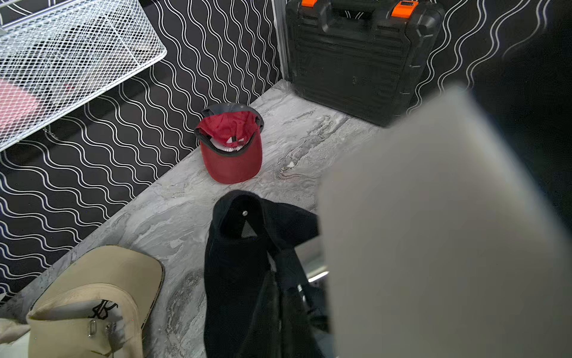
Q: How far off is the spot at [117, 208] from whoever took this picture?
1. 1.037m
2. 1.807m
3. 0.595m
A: 3
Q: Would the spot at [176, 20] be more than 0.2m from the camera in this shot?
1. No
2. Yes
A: 2
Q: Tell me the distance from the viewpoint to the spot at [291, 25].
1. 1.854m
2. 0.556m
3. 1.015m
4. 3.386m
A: 2
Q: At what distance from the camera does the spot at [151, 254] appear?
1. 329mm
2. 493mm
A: 2
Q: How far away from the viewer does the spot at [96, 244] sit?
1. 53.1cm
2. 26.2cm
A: 1
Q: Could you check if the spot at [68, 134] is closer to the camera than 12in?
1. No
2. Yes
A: 1
